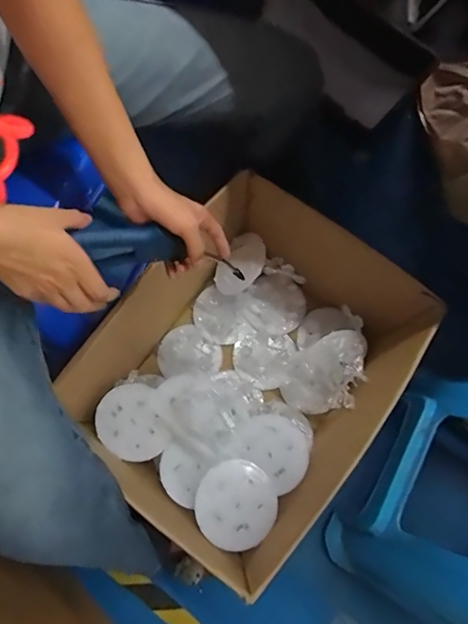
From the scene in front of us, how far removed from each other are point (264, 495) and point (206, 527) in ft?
0.337

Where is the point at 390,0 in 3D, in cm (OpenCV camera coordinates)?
(38.2, -76.0, 112.4)

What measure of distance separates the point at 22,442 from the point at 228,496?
38.2 cm

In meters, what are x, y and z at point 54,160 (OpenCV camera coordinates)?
(-0.216, -0.182, 0.553)

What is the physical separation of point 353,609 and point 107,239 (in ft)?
2.810

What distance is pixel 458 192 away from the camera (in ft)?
3.759

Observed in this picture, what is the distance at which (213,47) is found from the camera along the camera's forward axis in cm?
53.6

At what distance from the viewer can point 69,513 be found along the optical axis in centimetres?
48.8

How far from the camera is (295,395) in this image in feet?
3.044

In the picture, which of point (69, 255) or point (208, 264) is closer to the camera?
point (69, 255)

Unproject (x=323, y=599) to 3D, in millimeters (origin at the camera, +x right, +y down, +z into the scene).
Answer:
(176, 566, 909)

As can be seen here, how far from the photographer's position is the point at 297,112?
0.621 metres

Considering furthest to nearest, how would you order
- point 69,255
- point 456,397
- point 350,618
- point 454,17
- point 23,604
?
point 454,17, point 350,618, point 456,397, point 23,604, point 69,255

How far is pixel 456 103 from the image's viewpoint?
1.108 m

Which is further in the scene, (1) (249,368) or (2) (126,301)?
(1) (249,368)

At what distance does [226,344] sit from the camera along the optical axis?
0.962 metres

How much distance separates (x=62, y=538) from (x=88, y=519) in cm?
3.7

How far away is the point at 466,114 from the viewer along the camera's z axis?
1090mm

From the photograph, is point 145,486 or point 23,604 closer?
point 23,604

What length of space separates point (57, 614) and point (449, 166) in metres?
1.184

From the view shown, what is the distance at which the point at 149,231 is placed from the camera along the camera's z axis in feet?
1.530

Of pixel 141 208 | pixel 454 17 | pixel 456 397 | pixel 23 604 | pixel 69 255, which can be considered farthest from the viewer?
pixel 454 17

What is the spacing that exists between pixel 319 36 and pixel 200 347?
830 millimetres
